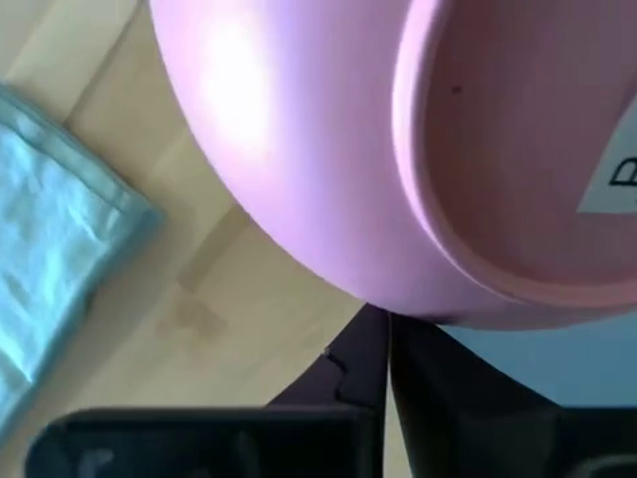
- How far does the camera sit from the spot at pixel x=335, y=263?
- 7.1 cm
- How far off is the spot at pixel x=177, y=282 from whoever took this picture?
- 24.8 cm
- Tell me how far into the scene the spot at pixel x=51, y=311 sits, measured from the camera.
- 24.5 cm
